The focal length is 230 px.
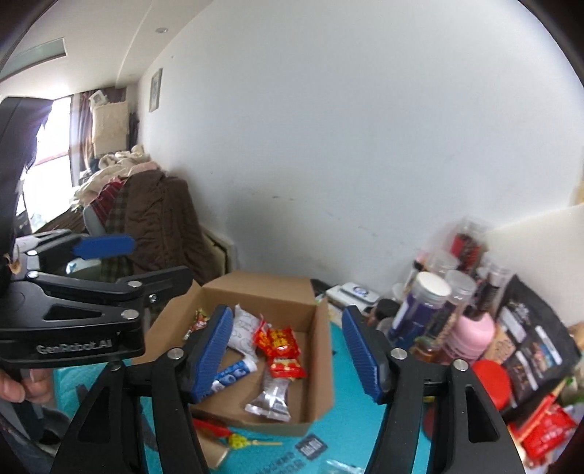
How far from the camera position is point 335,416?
11.32 inches

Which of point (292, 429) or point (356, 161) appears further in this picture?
point (356, 161)

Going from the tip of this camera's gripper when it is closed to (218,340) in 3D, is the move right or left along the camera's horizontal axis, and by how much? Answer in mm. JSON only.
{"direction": "left", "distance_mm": 33}

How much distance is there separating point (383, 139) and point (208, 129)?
0.79 metres

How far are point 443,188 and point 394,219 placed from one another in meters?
0.14

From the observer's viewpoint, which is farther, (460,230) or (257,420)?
(460,230)

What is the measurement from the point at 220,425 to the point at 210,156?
99.3 cm

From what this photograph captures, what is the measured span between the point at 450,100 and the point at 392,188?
0.25m

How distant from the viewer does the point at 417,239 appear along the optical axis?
1.404ft

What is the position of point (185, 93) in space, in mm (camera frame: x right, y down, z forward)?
(-580, -885, 954)

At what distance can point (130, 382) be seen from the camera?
5.7 centimetres

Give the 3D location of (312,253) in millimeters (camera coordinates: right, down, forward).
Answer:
(72, 15, 661)

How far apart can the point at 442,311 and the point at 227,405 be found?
1.190ft

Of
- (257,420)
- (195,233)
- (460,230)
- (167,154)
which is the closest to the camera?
(257,420)

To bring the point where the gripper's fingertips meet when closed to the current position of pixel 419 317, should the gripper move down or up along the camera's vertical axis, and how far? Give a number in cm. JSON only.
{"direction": "down", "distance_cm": 5.8}

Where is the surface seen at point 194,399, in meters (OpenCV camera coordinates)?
(-0.033, 0.053, 0.061)

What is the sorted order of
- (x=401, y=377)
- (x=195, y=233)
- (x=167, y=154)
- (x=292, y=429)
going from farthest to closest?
(x=167, y=154), (x=195, y=233), (x=292, y=429), (x=401, y=377)

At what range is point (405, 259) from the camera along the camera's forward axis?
1.517 feet

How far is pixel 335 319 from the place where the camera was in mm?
500

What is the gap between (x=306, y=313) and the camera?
424mm

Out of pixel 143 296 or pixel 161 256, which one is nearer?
pixel 143 296

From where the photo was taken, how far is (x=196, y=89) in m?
0.87

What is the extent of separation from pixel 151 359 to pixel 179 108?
137.5 centimetres

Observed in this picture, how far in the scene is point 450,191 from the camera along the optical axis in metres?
0.35

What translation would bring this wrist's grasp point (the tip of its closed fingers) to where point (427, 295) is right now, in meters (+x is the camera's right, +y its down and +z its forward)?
(0.181, 0.025, 0.118)

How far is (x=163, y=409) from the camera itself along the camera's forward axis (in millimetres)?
47

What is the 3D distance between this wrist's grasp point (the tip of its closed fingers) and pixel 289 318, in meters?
0.32
